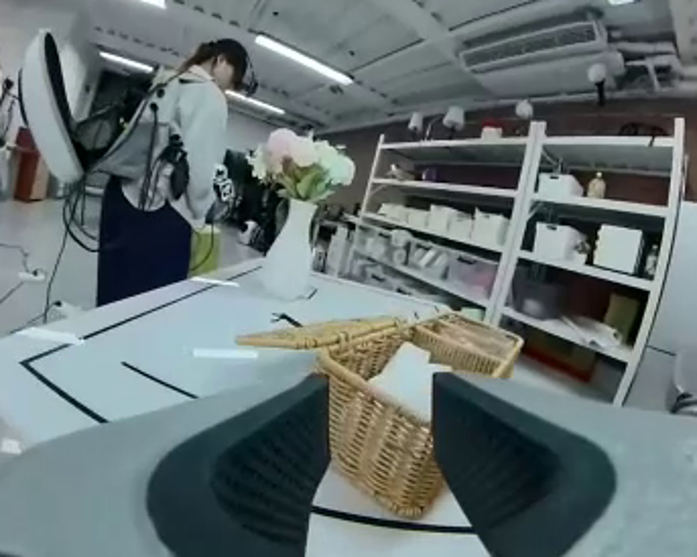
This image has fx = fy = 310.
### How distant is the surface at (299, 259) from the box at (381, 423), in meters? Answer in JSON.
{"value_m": 0.45}

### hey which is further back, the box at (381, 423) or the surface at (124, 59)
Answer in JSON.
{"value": "surface at (124, 59)"}

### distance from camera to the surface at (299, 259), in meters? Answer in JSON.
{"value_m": 0.62}

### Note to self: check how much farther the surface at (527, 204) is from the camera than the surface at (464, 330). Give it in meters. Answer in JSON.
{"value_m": 1.54}

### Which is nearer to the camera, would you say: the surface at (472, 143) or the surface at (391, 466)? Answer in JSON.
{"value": "surface at (391, 466)"}

